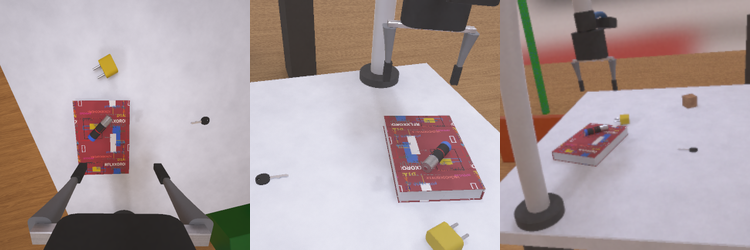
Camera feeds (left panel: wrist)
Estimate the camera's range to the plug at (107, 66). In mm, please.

approx. 236 mm

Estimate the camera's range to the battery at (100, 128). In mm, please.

approx. 243 mm

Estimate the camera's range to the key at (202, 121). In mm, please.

approx. 302 mm

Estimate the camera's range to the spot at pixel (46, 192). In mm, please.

approx. 1070 mm

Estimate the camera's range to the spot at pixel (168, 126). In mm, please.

approx. 301 mm

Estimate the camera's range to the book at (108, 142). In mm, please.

approx. 271 mm

